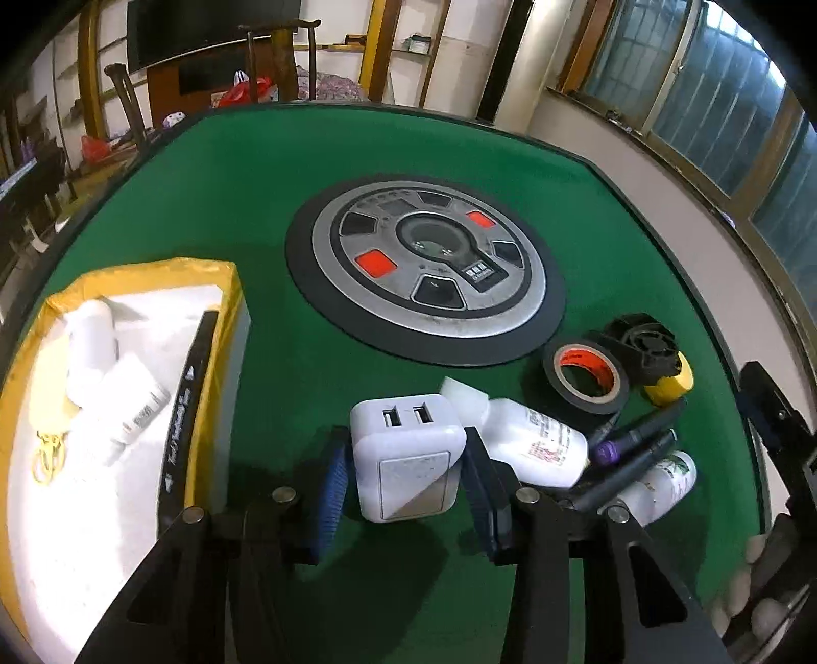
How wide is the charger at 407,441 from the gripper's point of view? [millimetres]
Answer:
36
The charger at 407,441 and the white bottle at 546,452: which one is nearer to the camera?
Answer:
charger
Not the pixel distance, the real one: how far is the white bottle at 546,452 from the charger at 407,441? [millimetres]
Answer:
70
